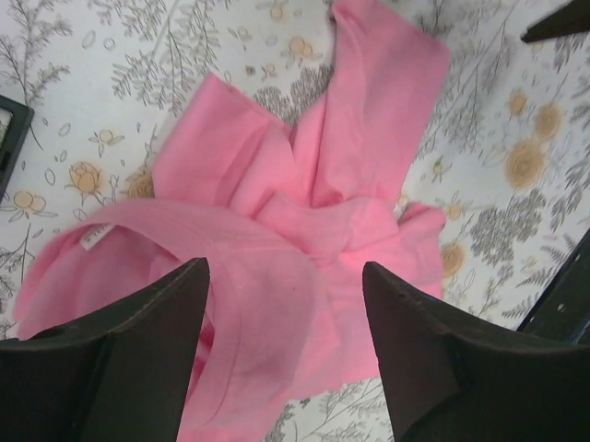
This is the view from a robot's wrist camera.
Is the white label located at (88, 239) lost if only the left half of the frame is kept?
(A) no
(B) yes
(A) no
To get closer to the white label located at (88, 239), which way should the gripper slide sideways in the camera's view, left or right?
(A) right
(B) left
(B) left
